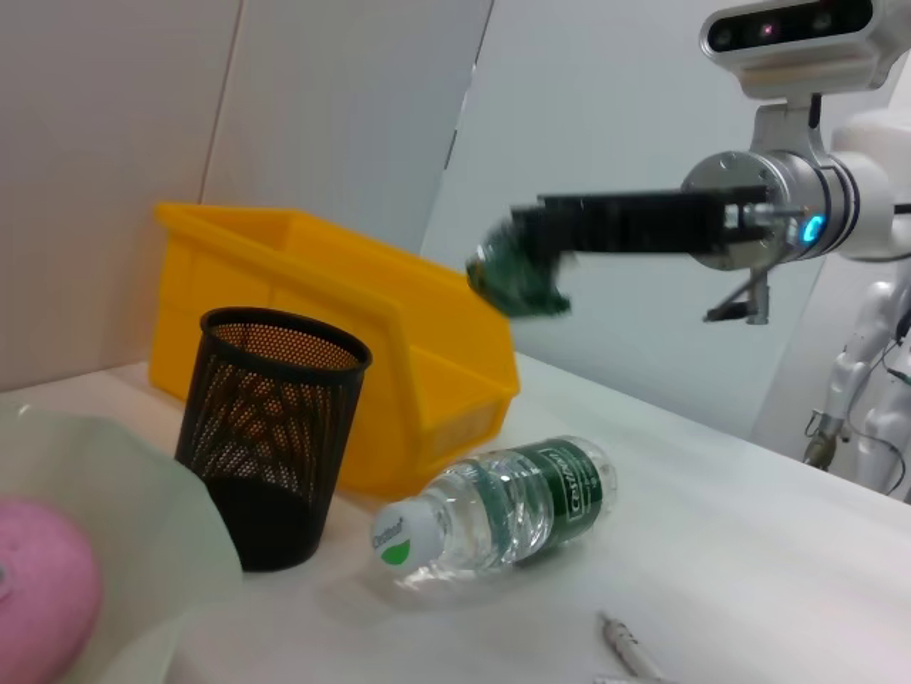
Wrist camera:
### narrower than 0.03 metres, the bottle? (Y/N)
N

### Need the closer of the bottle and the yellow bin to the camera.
bottle

